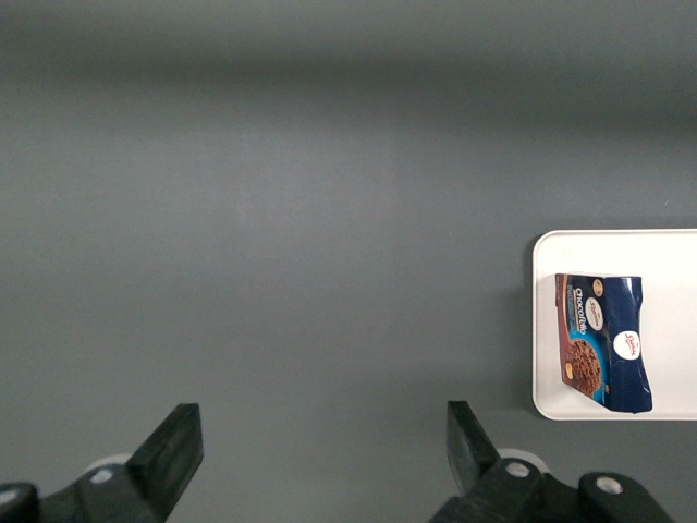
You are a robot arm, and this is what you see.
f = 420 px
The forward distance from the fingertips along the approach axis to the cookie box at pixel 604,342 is 6.8 in.
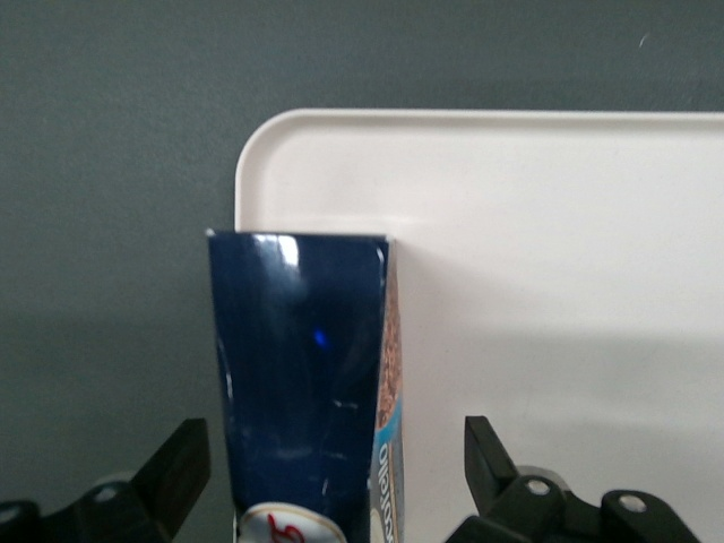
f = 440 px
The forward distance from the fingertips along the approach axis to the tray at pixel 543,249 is 1.5 in.
